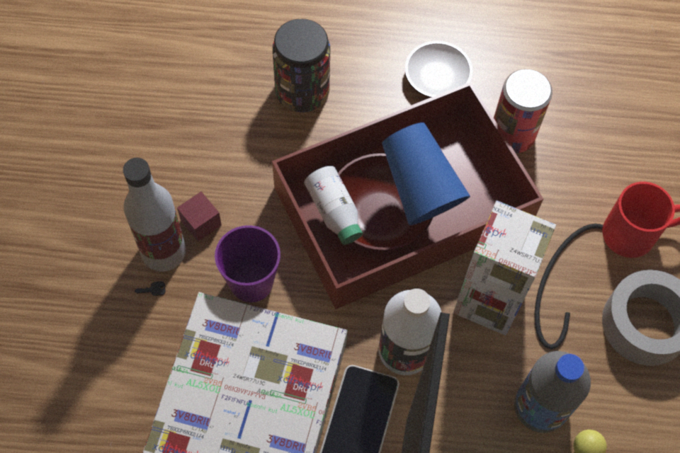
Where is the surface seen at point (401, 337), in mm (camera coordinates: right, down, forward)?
(73, 131, 1193)

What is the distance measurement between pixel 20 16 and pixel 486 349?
2.782ft

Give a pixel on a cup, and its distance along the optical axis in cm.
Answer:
(422, 174), 128.1 cm

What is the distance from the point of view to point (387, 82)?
1494mm

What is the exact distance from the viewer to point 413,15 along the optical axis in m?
1.546

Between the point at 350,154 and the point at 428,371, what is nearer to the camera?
the point at 428,371

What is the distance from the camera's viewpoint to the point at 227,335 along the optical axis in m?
1.265

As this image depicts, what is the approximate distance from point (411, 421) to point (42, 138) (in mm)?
723

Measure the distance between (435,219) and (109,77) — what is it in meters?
0.520

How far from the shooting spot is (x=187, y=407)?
4.020 feet

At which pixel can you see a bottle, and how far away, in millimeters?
(334, 204), 1309 millimeters

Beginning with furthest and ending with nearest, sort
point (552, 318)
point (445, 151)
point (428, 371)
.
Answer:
point (445, 151) → point (552, 318) → point (428, 371)

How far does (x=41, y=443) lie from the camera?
1.257 m

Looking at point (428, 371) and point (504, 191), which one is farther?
point (504, 191)

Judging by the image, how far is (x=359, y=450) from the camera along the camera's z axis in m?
1.253

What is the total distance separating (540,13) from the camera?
1553mm

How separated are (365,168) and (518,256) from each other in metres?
0.317

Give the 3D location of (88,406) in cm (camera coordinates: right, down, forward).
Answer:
(-31.6, 22.6, 127.8)

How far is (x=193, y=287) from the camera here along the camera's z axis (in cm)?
135.0
